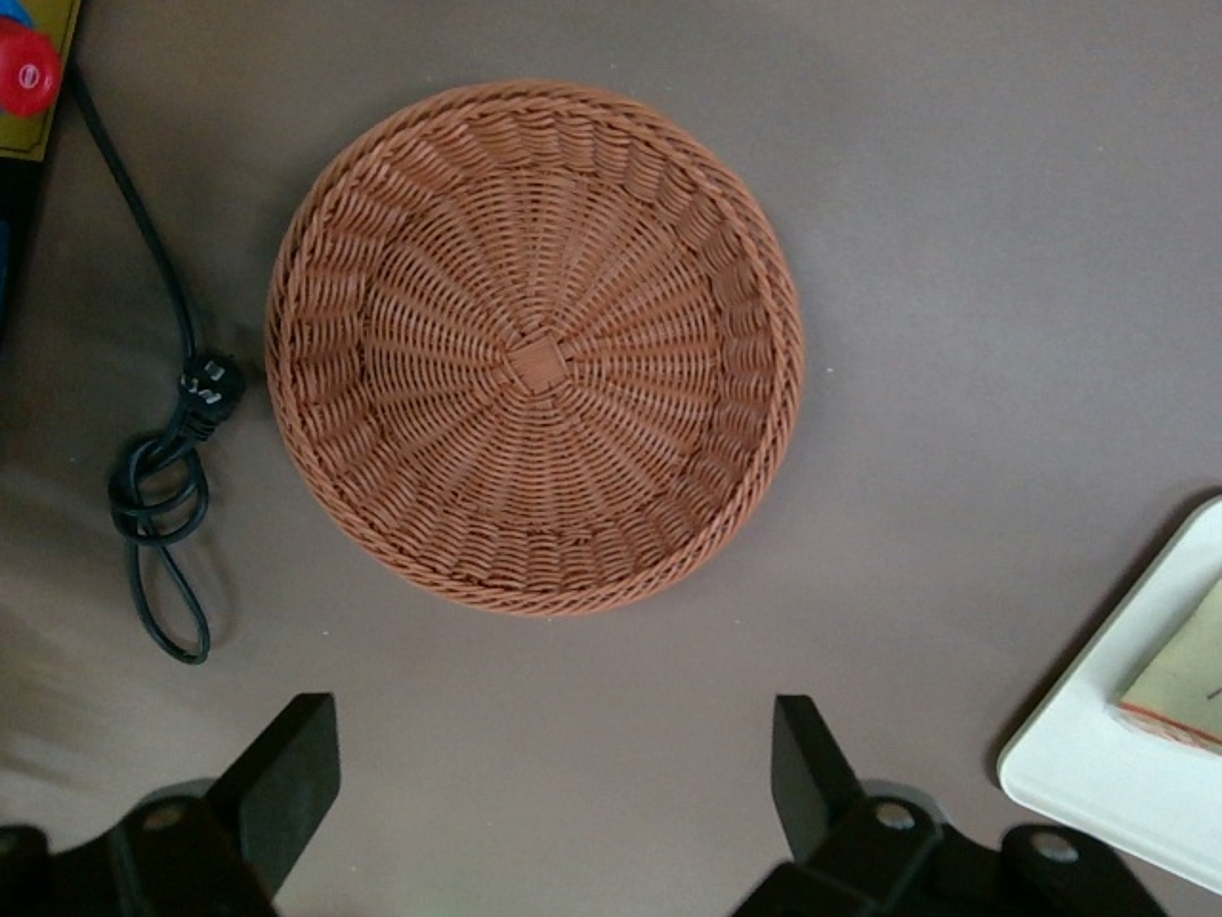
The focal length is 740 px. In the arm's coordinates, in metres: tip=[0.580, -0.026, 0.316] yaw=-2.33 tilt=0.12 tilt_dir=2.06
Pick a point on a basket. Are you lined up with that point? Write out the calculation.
Basket: pixel (537, 325)
Going straight down, the gripper lands at: (611, 419)
Gap right in the image ≈ -0.043 m
Gap up in the image ≈ 0.057 m
Image right, in the arm's axes = (cos(yaw), sin(yaw)) = (cos(-2.33), sin(-2.33)) = (-0.688, -0.725)
Image up, in the arm's axes = (-sin(yaw), cos(yaw)) = (0.725, -0.688)
Move = gap right × image right + gap up × image up = -0.043 × (-0.688, -0.725) + 0.057 × (0.725, -0.688) = (0.071, -0.008) m
Goal = tip + move = (0.580, -0.026) + (0.071, -0.008) = (0.651, -0.034) m
Distance to move = √(0.071² + (-0.008)²) = 0.071 m
Lined up (within 0.02 m)? 0.071 ≥ 0.02, so no
